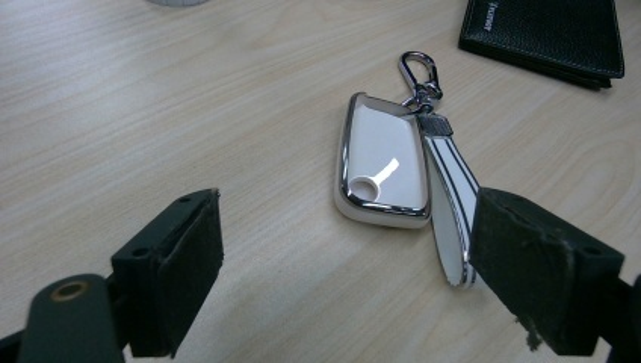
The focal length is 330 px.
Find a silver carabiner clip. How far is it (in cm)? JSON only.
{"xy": [425, 89], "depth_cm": 18.5}
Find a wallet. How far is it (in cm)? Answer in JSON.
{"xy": [552, 37], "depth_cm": 21.3}
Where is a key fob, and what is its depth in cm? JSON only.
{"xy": [381, 194], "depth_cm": 14.0}
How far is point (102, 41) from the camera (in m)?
0.187
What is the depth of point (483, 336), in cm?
12.2
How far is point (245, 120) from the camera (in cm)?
16.7
